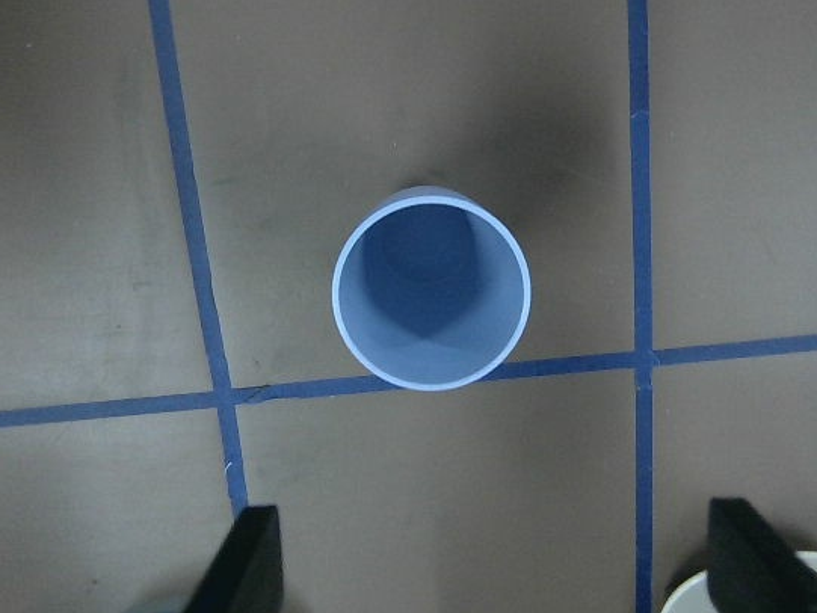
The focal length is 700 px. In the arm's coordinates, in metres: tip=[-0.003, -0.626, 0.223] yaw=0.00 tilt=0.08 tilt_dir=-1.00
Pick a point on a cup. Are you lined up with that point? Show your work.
Cup: at (432, 289)
Spot straight below the gripper: (446, 312)
Offset right in the image ≈ -0.006 m
Offset up in the image ≈ 0.006 m
Image right, in the arm's axes = (cos(yaw), sin(yaw)) = (cos(0.00), sin(0.00)) = (1.000, 0.000)
Image up, in the arm's axes = (-sin(yaw), cos(yaw)) = (0.000, 1.000)
Move = offset right · image right + offset up · image up = -0.006 · (1.000, 0.000) + 0.006 · (0.000, 1.000) = (-0.006, 0.006) m
New position = tip + move = (-0.003, -0.626) + (-0.006, 0.006) = (-0.009, -0.620) m
Distance to move = √((-0.006)² + 0.006²) = 0.008 m
Lined up (within 0.02 m)? 0.008 < 0.02, so yes
